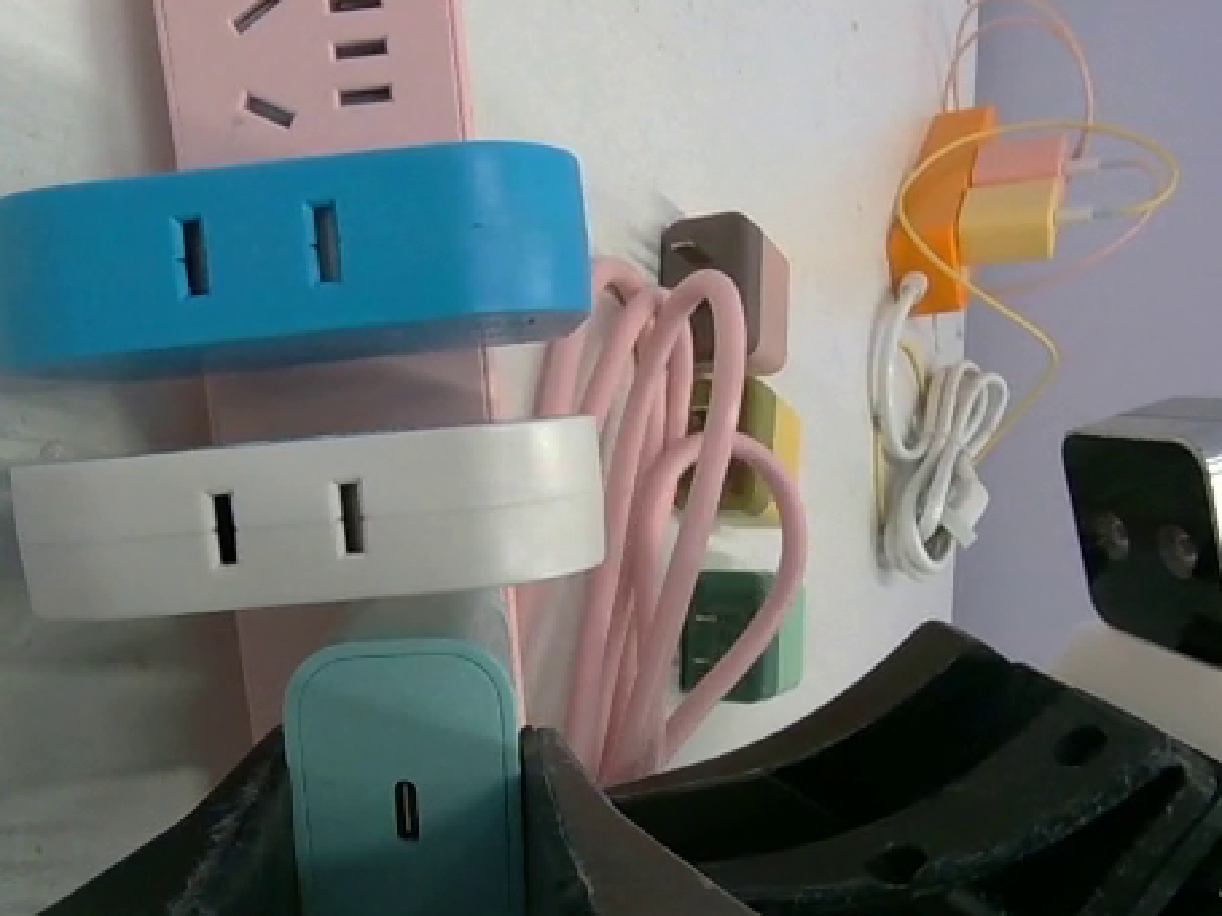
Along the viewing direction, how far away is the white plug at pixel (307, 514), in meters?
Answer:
0.109 m
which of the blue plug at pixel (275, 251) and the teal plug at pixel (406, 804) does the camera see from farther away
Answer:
The teal plug
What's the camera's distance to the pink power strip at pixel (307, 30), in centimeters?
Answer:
14.6 cm
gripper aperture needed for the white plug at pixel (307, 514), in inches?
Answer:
0.7 in
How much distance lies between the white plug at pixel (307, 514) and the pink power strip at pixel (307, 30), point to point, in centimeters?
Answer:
8.0 cm
